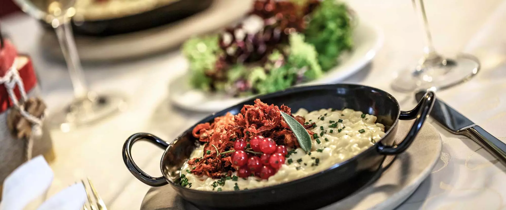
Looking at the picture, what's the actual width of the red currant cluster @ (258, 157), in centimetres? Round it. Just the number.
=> 4
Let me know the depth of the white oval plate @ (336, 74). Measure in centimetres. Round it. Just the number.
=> 59
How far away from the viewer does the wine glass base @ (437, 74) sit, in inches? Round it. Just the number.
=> 22
